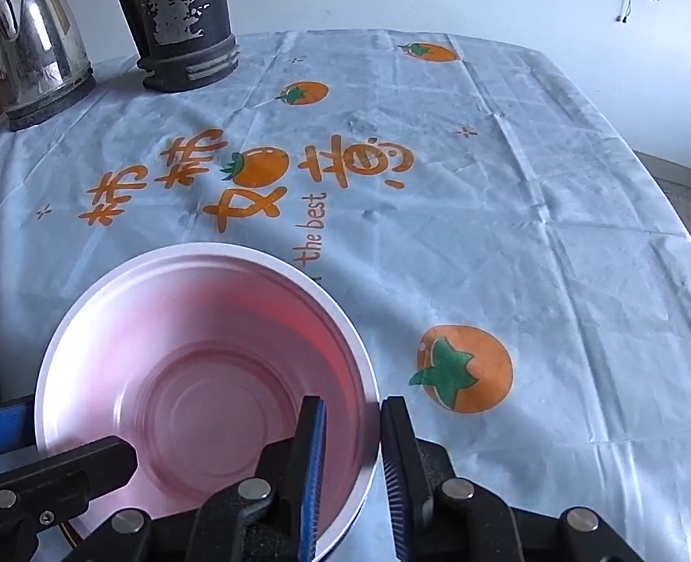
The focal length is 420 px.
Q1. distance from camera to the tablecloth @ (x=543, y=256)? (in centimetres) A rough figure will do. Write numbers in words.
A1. twenty-six centimetres

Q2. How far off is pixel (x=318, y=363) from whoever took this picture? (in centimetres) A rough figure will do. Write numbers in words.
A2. fourteen centimetres

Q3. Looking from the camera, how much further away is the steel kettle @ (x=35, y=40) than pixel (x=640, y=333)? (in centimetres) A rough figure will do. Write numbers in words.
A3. sixteen centimetres

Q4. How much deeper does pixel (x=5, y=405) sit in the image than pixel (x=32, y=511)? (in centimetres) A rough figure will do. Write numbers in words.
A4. three centimetres

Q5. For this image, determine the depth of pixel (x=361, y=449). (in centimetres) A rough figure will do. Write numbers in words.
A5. twelve centimetres

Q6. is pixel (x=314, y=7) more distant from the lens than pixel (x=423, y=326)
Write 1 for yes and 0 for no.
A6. 1

